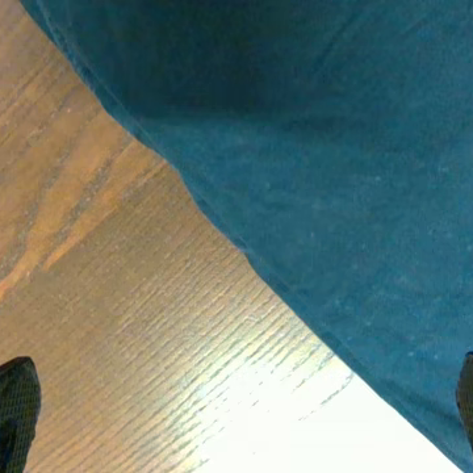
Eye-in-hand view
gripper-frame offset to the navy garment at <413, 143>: Right 3.4 in, up 0.9 in, forward 5.9 in.
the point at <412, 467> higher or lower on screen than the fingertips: Lower.
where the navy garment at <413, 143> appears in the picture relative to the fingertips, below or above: Above.
